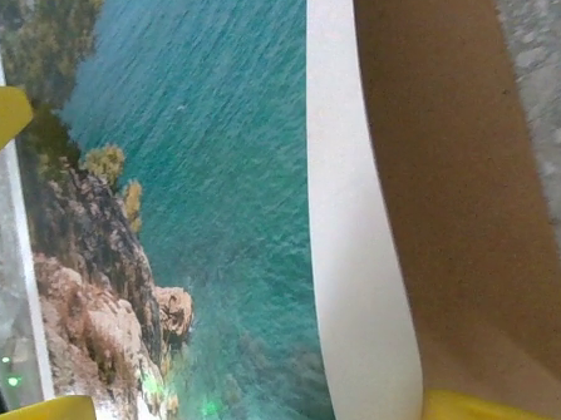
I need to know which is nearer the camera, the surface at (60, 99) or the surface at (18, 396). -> The surface at (60, 99).
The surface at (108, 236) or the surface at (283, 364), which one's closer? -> The surface at (283, 364).
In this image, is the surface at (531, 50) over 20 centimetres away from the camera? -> Nope.
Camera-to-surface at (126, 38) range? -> Roughly 21.2 centimetres.
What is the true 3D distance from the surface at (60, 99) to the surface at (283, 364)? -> Roughly 19.4 centimetres.
